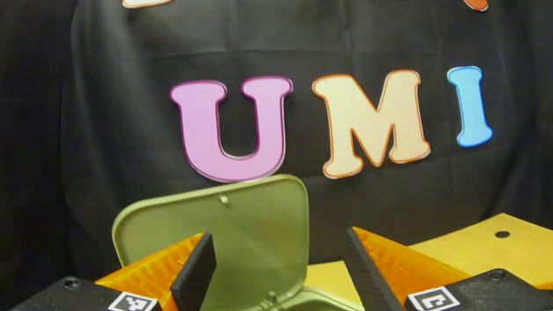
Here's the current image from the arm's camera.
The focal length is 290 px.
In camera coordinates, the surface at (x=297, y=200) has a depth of 266 millimeters.
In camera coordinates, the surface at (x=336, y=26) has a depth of 667 millimeters.
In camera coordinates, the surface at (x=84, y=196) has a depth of 657 millimeters.
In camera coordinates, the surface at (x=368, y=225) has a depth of 737 millimeters.
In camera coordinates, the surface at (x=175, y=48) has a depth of 630 millimeters.
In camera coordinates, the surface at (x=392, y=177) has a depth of 723 millimeters.
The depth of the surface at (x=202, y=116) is 649 millimeters.
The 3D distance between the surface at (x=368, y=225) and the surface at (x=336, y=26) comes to 624 millimeters.
